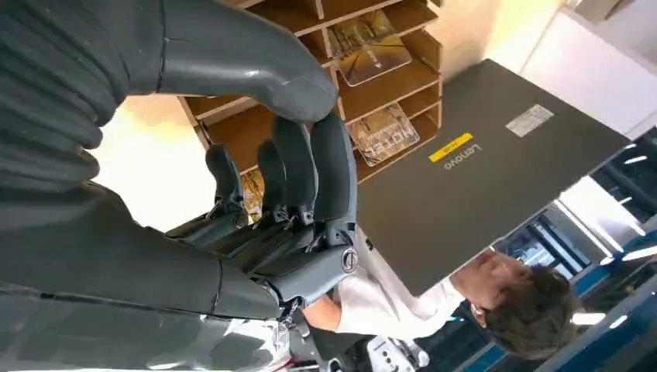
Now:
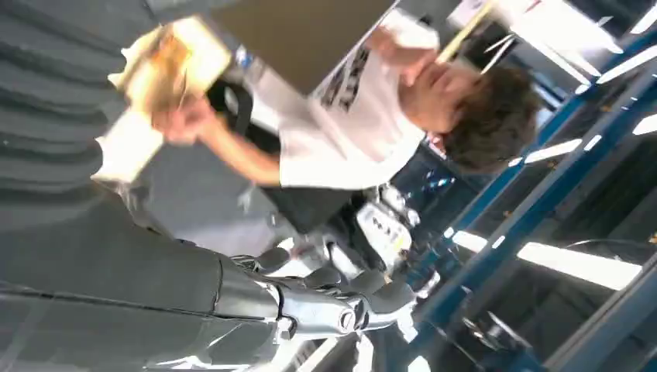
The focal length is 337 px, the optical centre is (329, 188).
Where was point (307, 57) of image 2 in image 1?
[420, 266]
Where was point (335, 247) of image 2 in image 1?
[339, 370]
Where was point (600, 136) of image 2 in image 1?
[625, 316]
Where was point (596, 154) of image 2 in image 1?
[622, 335]
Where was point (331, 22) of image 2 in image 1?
[441, 245]
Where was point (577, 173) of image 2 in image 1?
[601, 351]
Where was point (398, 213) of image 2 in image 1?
[409, 351]
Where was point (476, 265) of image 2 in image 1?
out of view
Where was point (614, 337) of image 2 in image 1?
out of view
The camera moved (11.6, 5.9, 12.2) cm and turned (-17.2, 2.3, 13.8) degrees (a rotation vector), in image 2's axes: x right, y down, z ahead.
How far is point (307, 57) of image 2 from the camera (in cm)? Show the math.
In image 1: (420, 266)
Lens distortion: small
Corrected for the turn = (420, 266) rotated by (17.2, -2.3, -13.8) degrees = (408, 142)
Disparity in x = 408 - 307 = 101 px
Pixels from centre = 408 - 329 = 79 px
Depth = (focal length × move right - pixels from centre × move ahead) / disparity = (337 × 11.6 - 79 × 12.2) / 101 = (3909.2 - 963.8) / 101 = 2945.4 / 101 = 29.2 cm
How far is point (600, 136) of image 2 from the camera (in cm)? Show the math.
In image 1: (625, 316)
Lens distortion: small
Corrected for the turn = (625, 316) rotated by (17.2, -2.3, -13.8) degrees = (601, 142)
Disparity in y = 142 - 136 = 6 px, too small to triangulate
Estimated depth ≈ 362.4 cm
